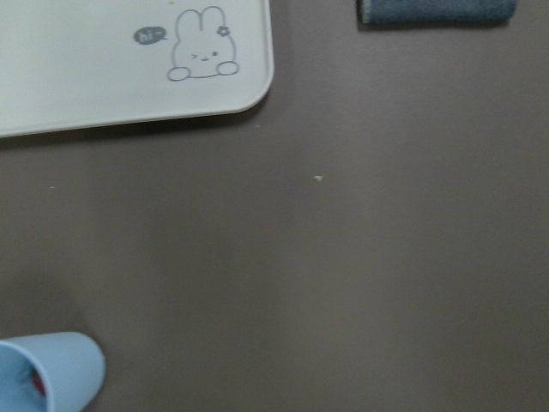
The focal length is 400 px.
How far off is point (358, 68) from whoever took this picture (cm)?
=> 32.4 cm
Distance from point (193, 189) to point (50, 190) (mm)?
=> 121 mm
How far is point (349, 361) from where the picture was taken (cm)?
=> 29.7 cm
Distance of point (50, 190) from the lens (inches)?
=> 12.9 in
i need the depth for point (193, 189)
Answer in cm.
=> 32.1 cm
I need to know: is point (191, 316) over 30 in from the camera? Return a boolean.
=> false
